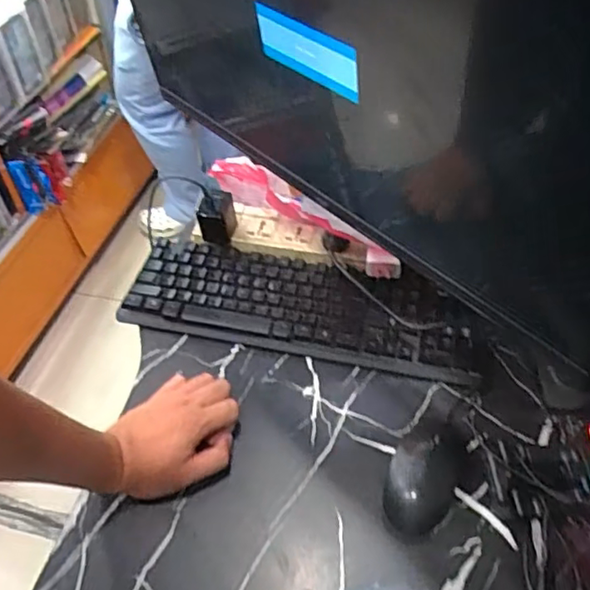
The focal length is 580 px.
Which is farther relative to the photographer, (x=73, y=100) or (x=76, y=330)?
(x=76, y=330)

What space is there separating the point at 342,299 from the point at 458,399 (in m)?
0.173

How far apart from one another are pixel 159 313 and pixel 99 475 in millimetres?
217

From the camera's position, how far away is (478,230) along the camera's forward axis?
0.690 m

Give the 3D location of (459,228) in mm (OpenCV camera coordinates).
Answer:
(205, -83, 704)

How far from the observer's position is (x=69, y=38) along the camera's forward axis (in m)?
1.591

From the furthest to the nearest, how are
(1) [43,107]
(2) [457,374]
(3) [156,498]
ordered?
(1) [43,107], (2) [457,374], (3) [156,498]

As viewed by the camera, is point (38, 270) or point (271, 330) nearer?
point (271, 330)

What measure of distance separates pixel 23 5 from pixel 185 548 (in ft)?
4.298

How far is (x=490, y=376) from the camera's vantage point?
2.066 feet

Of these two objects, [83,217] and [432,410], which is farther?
[83,217]

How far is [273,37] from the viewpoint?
43.0 centimetres

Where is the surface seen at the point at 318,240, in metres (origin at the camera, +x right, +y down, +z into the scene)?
(0.030, -0.070, 0.733)

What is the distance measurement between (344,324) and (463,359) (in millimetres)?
137

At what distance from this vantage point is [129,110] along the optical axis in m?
1.662

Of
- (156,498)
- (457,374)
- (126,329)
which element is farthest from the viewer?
(126,329)

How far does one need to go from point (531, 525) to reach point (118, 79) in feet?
4.916

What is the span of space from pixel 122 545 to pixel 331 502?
189 mm

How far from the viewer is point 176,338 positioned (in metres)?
0.704

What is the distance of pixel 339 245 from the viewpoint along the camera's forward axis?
2.414 ft

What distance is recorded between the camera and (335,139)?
1.513 m

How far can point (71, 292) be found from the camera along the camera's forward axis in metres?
1.855

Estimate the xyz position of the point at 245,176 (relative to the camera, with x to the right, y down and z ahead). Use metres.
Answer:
(-0.068, -0.166, 0.802)
